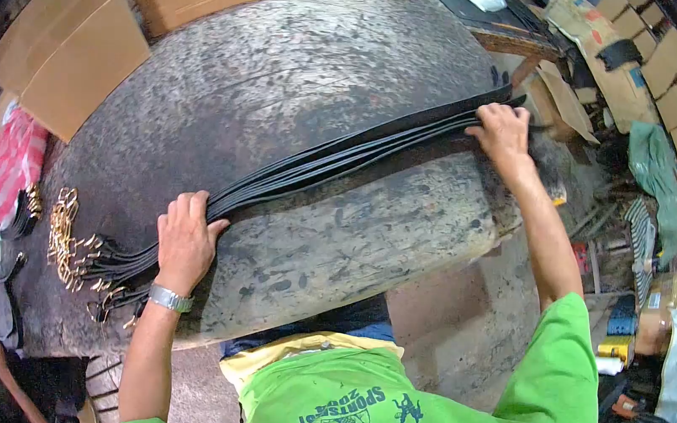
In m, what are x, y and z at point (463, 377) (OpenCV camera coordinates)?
(0.641, 0.845, 1.008)

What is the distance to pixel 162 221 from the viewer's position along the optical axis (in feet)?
1.045

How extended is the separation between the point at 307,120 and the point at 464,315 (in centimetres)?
117.1

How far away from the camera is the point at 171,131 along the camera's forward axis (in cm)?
40.0

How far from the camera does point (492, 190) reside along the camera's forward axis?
42.2 centimetres

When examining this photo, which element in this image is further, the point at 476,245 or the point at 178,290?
the point at 476,245

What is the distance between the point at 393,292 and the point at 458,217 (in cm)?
79.2

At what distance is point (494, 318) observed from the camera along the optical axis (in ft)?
3.589

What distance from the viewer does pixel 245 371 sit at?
40.3 cm

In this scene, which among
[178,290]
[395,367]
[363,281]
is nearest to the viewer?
[178,290]

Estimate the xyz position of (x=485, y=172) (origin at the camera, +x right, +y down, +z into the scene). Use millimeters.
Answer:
(279, -76, 431)

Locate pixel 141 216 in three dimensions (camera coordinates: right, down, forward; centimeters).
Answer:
(-34.3, 0.6, 35.4)

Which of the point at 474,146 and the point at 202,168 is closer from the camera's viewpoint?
the point at 202,168

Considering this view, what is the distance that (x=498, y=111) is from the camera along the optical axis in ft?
1.199

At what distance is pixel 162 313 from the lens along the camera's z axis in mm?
246

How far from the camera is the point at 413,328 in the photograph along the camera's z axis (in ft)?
3.542

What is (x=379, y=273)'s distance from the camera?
1.227 feet

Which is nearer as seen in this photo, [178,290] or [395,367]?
[178,290]

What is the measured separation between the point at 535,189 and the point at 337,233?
0.312m

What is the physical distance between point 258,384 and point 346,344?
183mm

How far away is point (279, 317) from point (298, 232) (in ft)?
0.431

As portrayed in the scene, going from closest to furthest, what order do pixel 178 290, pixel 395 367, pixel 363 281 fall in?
pixel 178 290 < pixel 363 281 < pixel 395 367

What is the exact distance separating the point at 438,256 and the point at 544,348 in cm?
22.5
